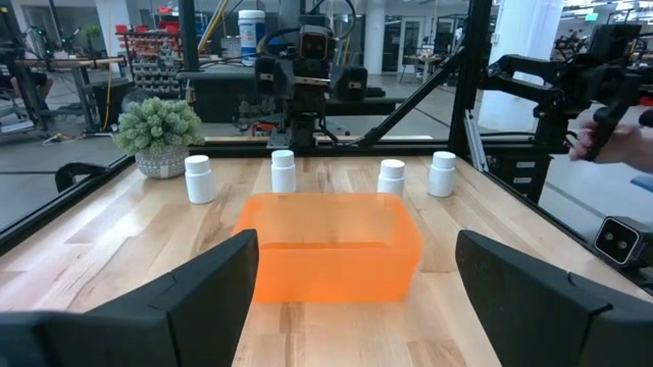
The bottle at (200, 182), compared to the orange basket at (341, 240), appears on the left side in the image.
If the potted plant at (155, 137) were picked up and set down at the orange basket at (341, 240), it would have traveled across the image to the right.
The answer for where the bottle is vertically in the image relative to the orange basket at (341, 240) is up.
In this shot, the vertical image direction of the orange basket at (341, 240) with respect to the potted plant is down.
